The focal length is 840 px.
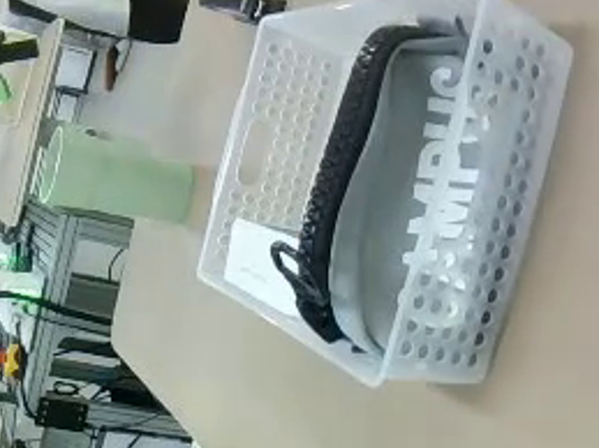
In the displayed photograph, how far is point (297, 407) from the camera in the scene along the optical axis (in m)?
0.62

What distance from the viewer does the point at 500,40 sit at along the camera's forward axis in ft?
1.34

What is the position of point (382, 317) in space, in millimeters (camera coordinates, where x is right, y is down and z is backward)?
(45, 50, -447)

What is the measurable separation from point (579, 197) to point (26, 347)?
84.62 inches

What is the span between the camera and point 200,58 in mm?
1016

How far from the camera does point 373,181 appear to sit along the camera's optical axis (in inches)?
17.73

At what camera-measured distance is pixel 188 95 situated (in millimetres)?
1021

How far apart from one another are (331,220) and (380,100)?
6.9 cm

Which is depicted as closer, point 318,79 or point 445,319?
point 445,319

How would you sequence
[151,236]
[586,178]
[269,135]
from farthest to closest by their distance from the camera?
[151,236] > [269,135] > [586,178]

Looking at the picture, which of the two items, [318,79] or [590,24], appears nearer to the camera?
[590,24]

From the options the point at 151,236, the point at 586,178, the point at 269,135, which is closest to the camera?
the point at 586,178

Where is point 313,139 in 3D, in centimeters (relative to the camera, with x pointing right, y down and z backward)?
(1.2, -6.8, -67.1)

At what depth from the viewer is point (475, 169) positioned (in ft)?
1.37

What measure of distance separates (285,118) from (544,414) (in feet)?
1.13

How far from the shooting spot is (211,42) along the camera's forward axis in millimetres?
995

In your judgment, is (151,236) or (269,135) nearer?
(269,135)

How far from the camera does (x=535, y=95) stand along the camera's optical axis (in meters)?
0.43

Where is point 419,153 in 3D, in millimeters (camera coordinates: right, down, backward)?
(67, -40, -460)

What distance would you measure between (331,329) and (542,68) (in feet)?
0.59

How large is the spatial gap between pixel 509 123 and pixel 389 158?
70mm

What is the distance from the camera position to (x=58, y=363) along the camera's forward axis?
2621mm

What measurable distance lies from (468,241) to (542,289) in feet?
0.15
